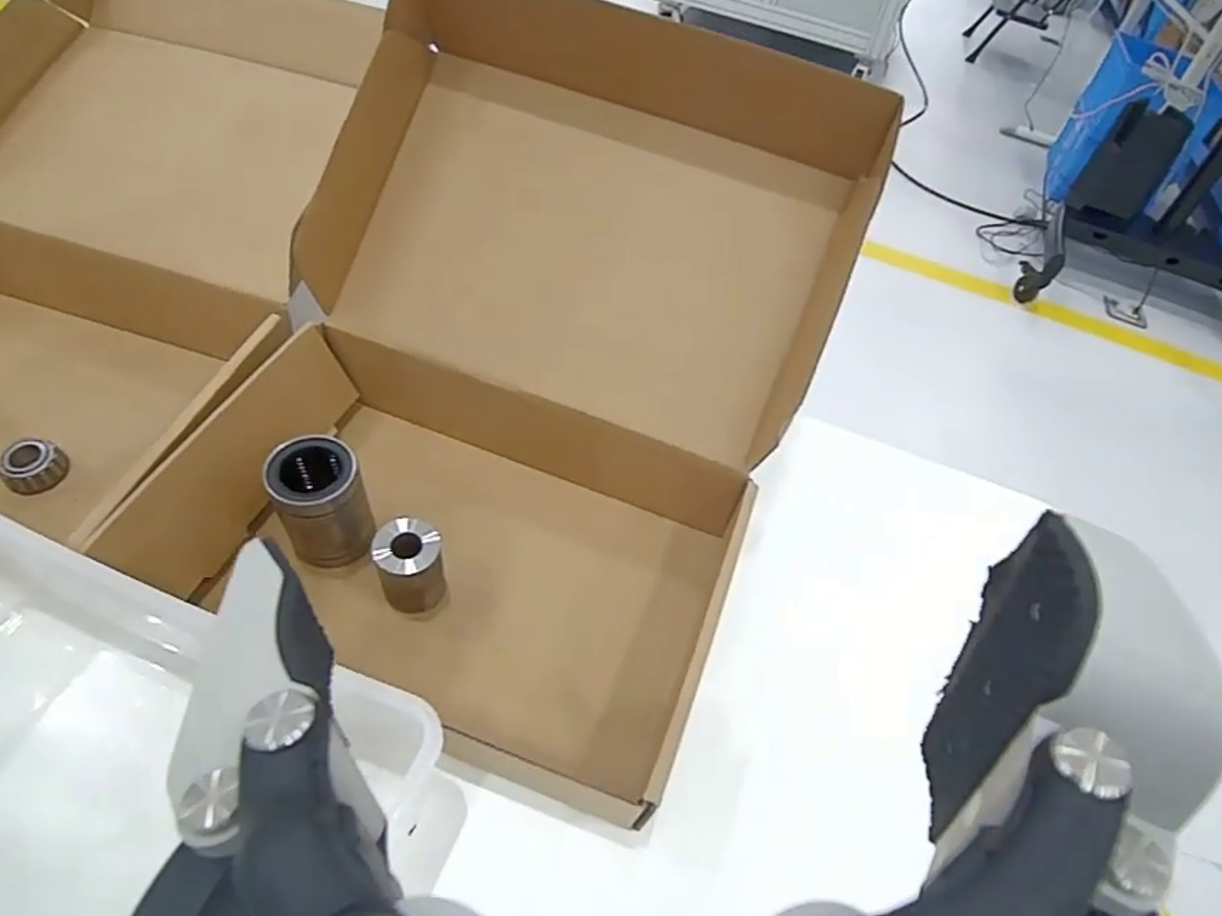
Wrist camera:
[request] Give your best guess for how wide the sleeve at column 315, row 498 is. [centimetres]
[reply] It's about 4.9 centimetres across.
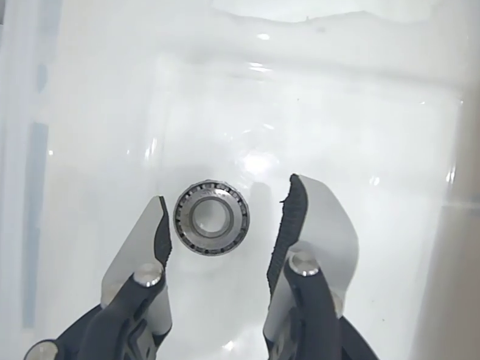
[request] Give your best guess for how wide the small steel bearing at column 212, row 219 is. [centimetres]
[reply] It's about 3.7 centimetres across.
